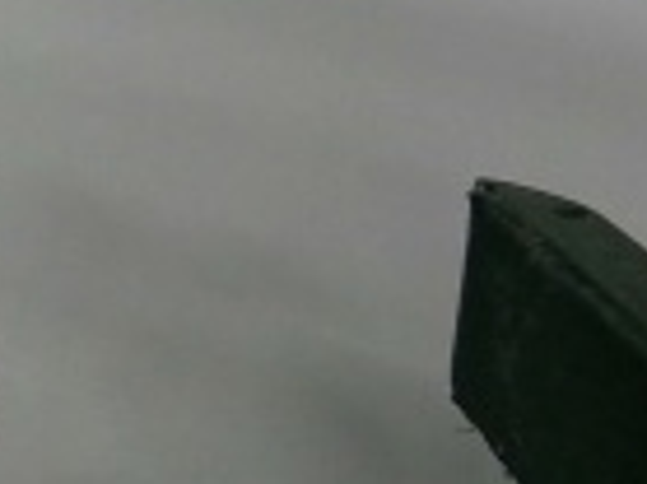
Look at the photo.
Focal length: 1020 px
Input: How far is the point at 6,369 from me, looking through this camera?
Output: Approx. 12.0 cm.
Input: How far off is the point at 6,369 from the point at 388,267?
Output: Approx. 5.0 cm.
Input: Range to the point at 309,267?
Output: Approx. 13.2 cm.
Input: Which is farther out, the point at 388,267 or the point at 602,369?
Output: The point at 388,267.
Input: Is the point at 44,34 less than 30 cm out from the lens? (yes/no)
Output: Yes.
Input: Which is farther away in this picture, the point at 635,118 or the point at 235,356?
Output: The point at 635,118.
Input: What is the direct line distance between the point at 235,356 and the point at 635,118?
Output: Approx. 6.6 cm.
